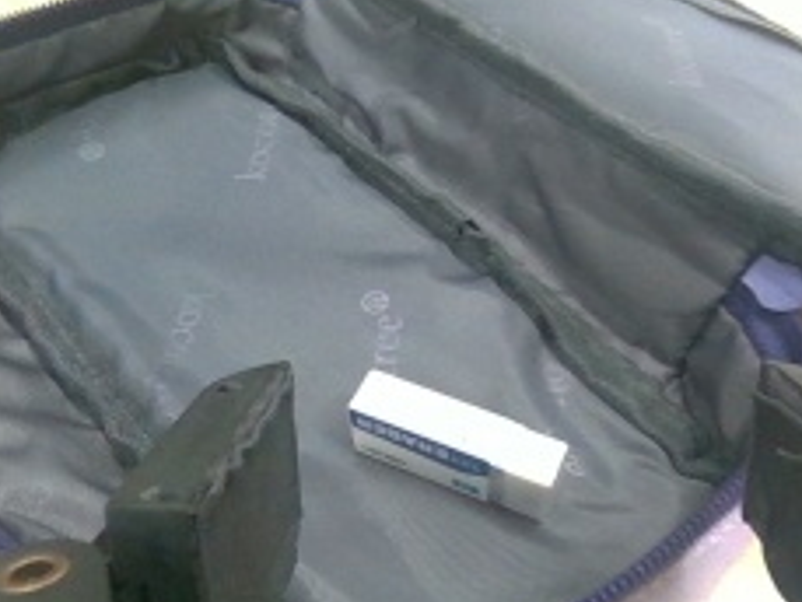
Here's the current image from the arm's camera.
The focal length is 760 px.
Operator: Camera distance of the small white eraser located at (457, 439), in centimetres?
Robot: 14.7 cm.
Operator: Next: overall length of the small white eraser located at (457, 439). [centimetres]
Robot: 4.3 cm.
